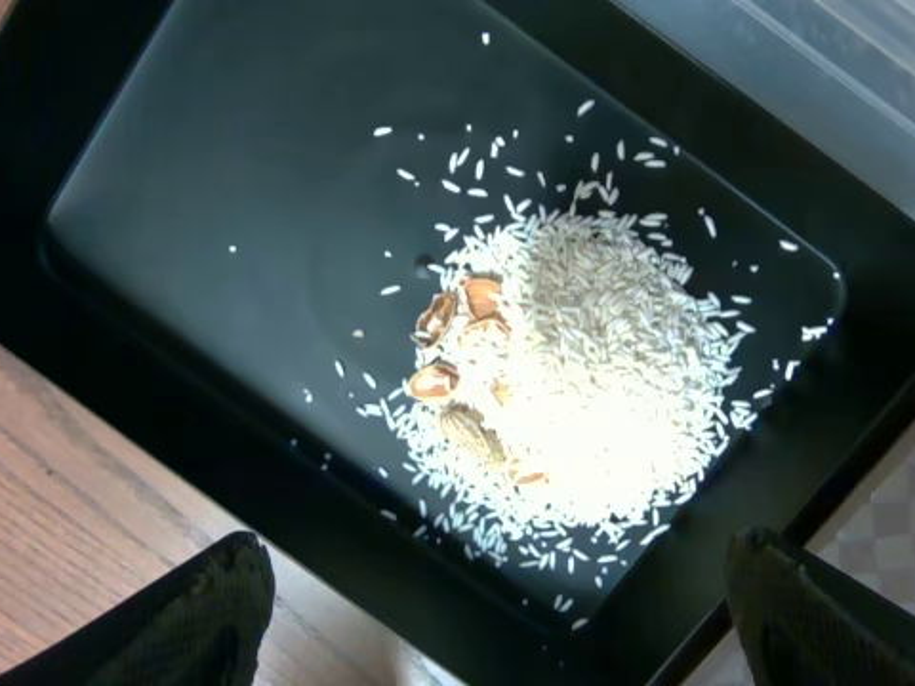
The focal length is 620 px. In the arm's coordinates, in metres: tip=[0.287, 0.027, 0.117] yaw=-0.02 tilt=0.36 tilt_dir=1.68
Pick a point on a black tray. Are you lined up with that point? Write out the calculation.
Black tray: at (71, 244)
Where the gripper would land: (506, 408)
Gap right in the image ≈ -0.161 m
Gap up in the image ≈ 0.056 m
Image right, in the arm's axes = (cos(yaw), sin(yaw)) = (cos(-0.02), sin(-0.02)) = (1.000, -0.020)
Image up, in the arm's axes = (-sin(yaw), cos(yaw)) = (0.020, 1.000)
Move = gap right × image right + gap up × image up = -0.161 × (1.000, -0.020) + 0.056 × (0.020, 1.000) = (-0.160, 0.059) m
Goal = tip + move = (0.287, 0.027) + (-0.160, 0.059) = (0.127, 0.086) m
Distance to move = √((-0.160)² + 0.059²) = 0.171 m
Lined up (within 0.02 m)? 0.171 ≥ 0.02, so no
